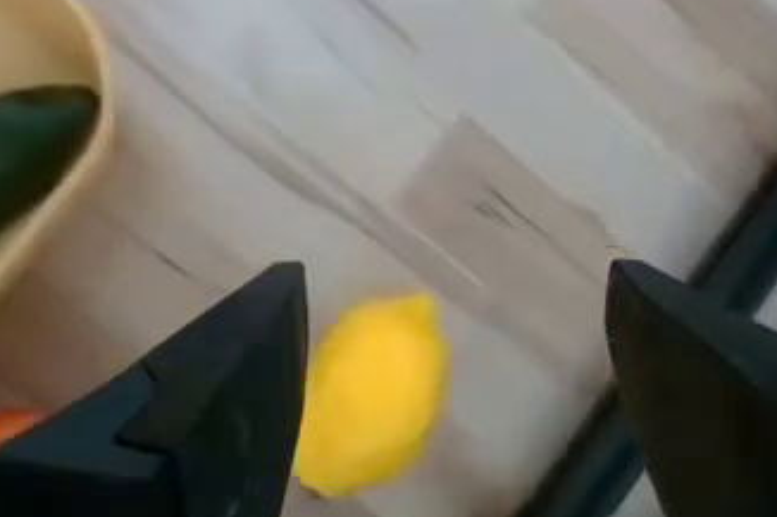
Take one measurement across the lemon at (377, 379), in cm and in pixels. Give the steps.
Actual size: about 5.9 cm
Edge pixels: (359, 490), (391, 300)
Apparent size = sqrt((391 - 359)^2 + (490 - 300)^2) = 193 px
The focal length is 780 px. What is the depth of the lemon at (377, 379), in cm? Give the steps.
Distance from the camera = focal length * actual size / apparent size = 780 * 5.9 / 193 = 23.8 cm
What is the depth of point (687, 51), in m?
0.302
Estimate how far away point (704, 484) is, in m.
0.080
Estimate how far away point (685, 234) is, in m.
0.297
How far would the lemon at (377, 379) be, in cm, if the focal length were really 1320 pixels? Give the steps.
Distance from the camera = focal length * actual size / apparent size = 1320 * 5.9 / 193 = 40.4 cm
